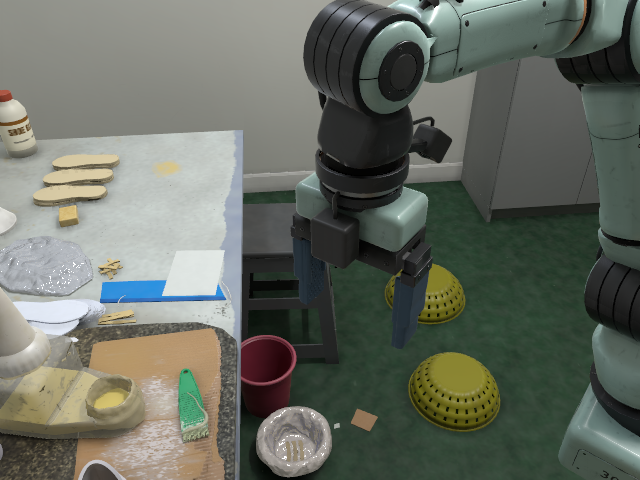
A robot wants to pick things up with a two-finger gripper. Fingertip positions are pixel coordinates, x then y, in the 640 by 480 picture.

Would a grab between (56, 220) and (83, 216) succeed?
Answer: Yes

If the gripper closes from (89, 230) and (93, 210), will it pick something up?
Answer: No

